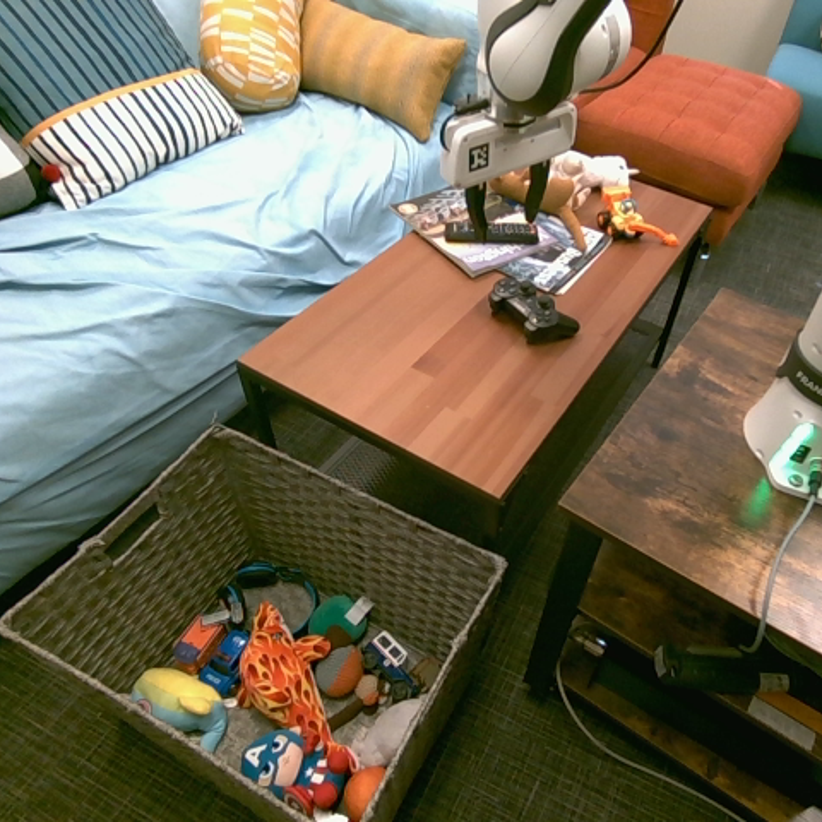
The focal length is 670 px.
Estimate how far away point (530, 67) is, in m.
0.658
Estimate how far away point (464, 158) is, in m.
0.831
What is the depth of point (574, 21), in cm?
61.9
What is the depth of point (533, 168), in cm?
93.3
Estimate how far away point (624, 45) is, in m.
0.734
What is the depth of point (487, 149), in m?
0.848
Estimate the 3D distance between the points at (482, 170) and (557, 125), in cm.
12.8
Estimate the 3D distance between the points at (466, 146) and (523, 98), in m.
0.154
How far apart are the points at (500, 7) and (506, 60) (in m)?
0.115
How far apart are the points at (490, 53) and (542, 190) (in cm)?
29.1
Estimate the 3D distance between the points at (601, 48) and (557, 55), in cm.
8.8
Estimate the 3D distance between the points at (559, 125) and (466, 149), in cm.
15.2
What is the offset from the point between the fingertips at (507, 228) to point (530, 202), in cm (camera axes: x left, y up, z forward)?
-3.2, 3.6, -0.3
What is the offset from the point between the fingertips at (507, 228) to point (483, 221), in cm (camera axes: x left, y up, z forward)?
3.3, -0.4, -5.1
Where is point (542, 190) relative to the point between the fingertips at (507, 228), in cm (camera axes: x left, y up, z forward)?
-4.9, 4.8, -1.9
